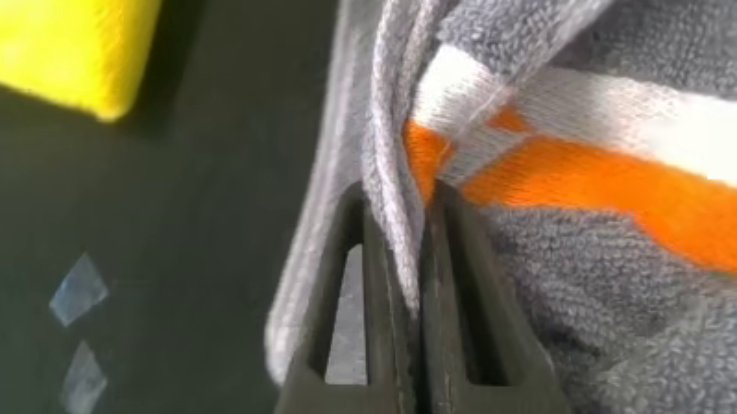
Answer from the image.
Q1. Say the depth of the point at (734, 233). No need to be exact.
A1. Depth: 0.13 metres.

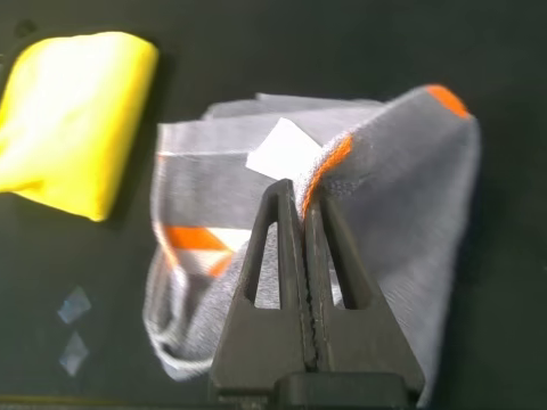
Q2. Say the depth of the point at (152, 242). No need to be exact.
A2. Depth: 0.29 metres.

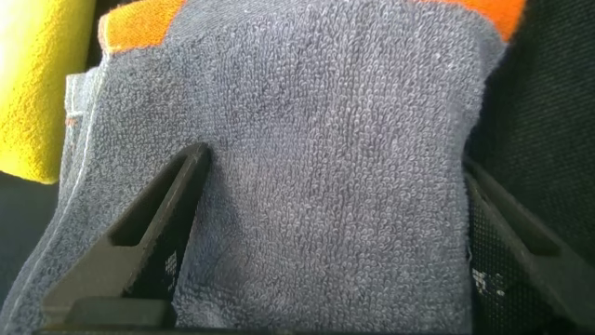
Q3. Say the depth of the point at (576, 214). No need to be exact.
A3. Depth: 0.11 metres.

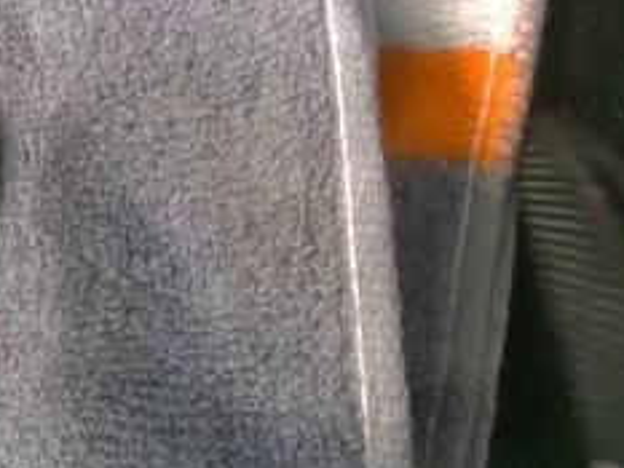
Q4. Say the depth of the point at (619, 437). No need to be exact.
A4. Depth: 0.10 metres.

